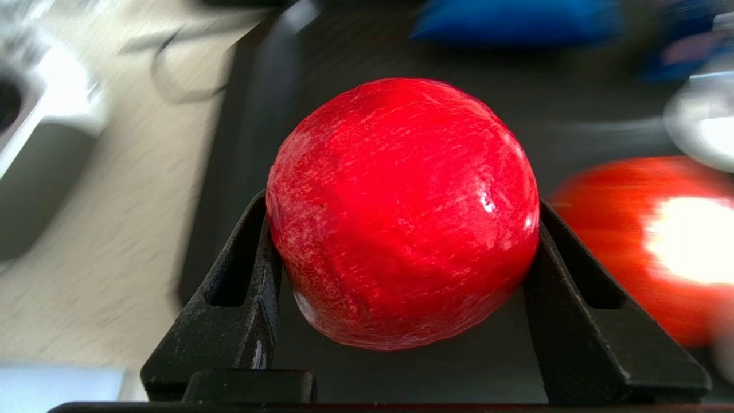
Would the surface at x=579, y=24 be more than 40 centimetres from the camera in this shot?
nope

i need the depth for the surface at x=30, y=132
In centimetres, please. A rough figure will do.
It's 24 centimetres away.

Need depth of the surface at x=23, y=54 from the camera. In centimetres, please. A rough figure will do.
Maybe 26 centimetres.

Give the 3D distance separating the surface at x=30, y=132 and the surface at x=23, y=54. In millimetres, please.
Looks like 63 millimetres.

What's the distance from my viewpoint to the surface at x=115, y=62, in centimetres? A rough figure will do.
It's 32 centimetres away.

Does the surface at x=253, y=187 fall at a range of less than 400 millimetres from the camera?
yep

